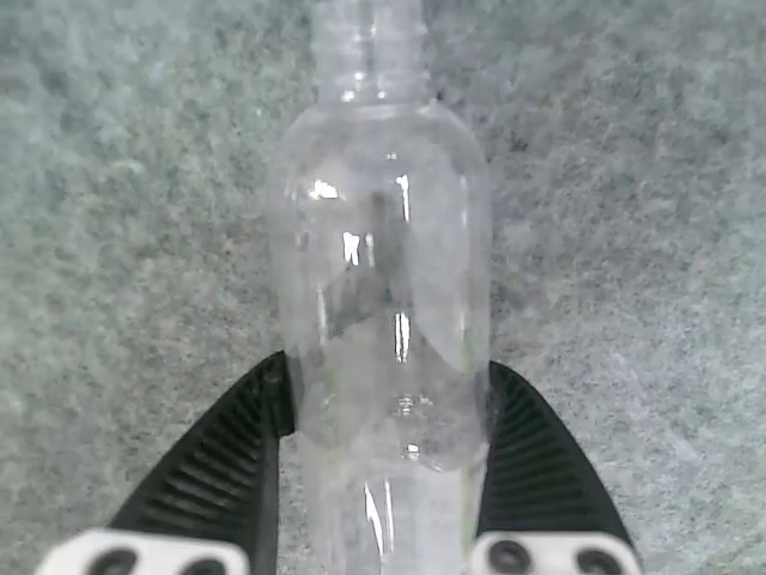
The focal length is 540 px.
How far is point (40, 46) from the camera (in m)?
0.108
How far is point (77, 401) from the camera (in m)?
0.138
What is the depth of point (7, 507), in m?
0.148
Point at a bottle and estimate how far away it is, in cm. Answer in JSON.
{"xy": [381, 236], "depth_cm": 11.5}
